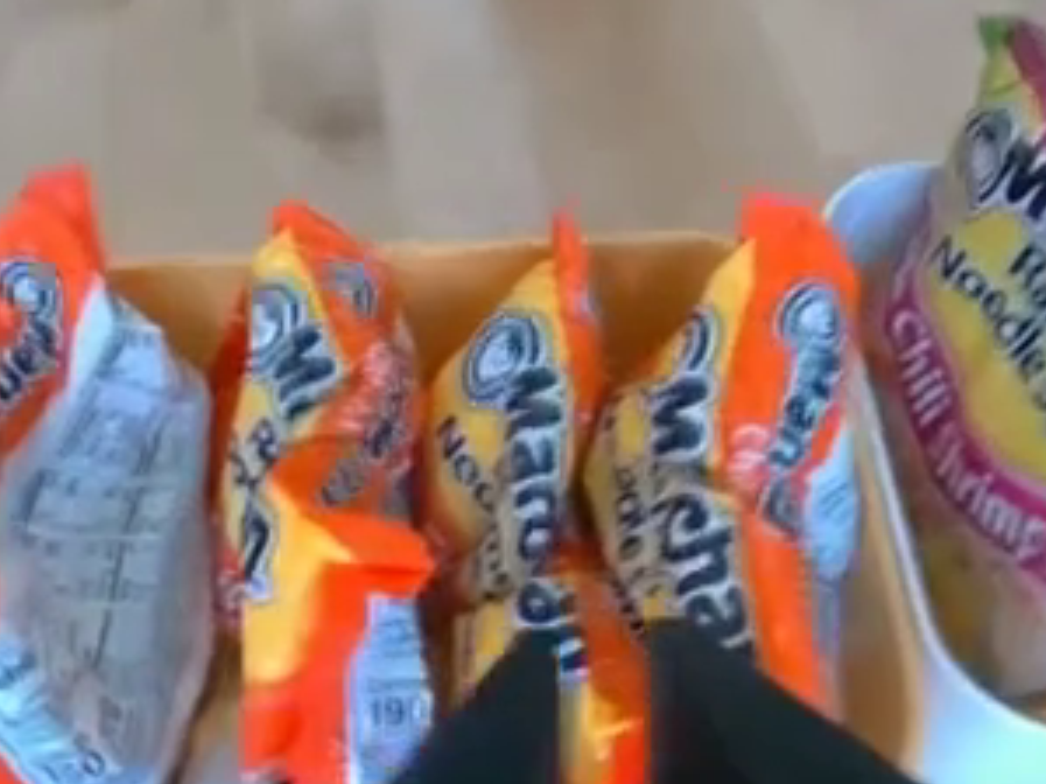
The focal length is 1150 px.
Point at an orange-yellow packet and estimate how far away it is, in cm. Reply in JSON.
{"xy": [722, 467], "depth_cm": 19.4}
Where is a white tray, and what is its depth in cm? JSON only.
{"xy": [1016, 768], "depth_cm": 21.3}
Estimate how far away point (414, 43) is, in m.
0.42
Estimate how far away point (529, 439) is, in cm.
21.8
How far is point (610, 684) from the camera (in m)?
0.20
